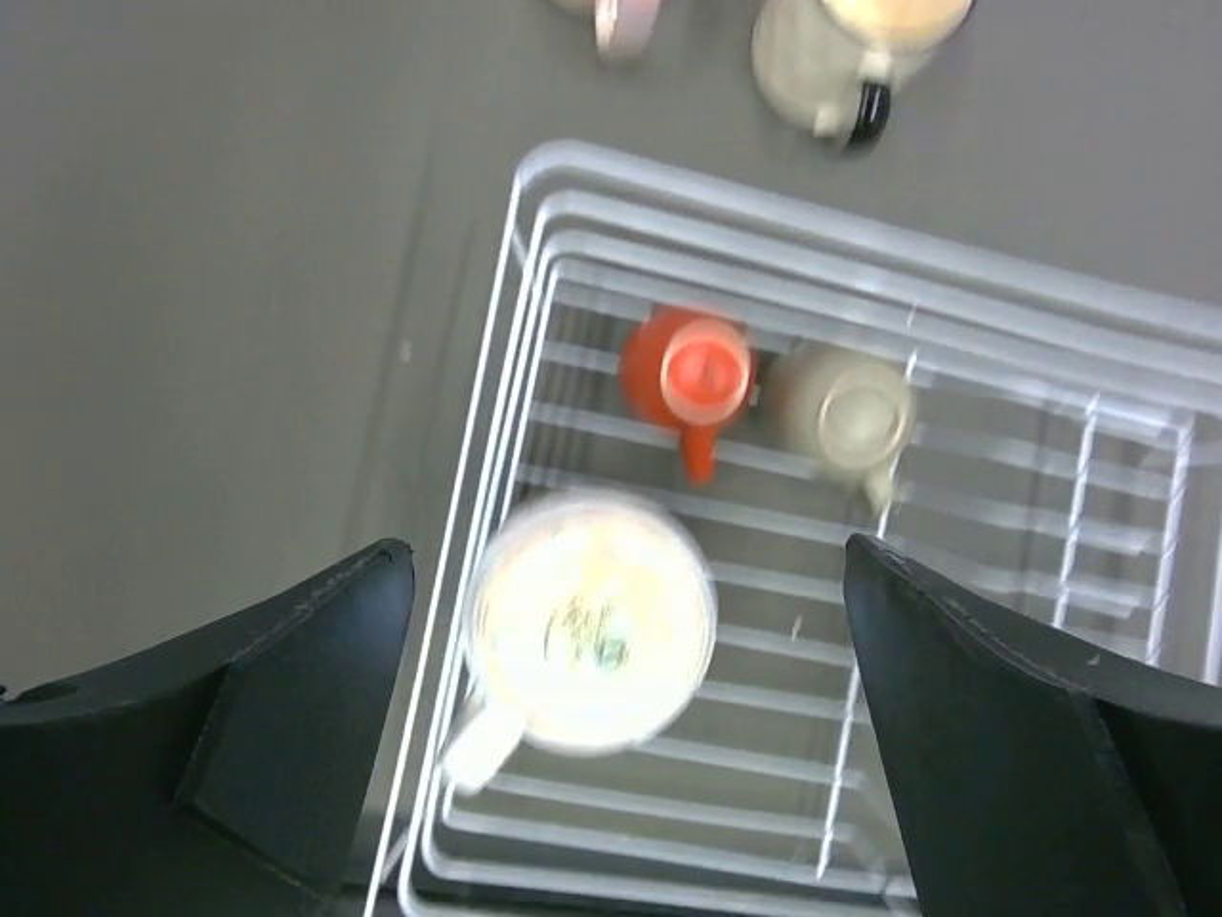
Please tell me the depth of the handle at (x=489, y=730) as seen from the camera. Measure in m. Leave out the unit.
0.263
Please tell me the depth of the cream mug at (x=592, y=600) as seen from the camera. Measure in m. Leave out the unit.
0.249
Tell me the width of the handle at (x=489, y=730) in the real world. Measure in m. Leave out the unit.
0.021
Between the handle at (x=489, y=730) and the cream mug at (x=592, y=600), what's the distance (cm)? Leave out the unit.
6.3
